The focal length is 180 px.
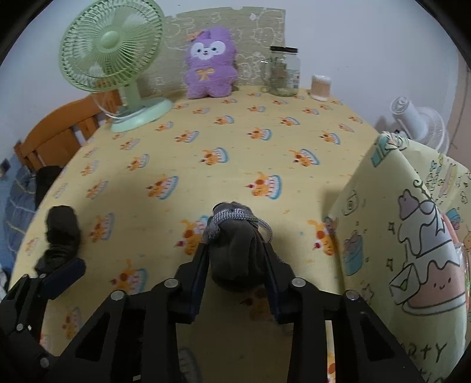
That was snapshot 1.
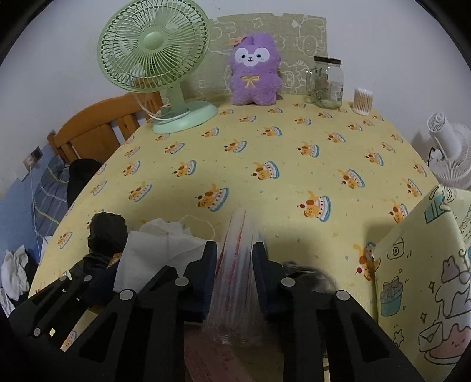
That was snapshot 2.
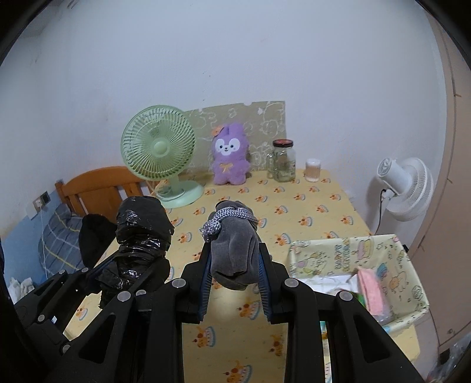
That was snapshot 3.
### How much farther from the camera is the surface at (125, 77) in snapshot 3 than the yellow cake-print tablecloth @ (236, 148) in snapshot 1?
0.302 m

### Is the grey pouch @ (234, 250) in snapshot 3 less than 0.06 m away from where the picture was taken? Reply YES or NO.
NO

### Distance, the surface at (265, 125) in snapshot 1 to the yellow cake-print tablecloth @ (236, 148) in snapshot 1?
0.089 m

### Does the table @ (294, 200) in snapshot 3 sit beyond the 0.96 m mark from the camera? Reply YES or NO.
NO

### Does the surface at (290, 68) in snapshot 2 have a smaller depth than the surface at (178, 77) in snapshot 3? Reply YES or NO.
YES

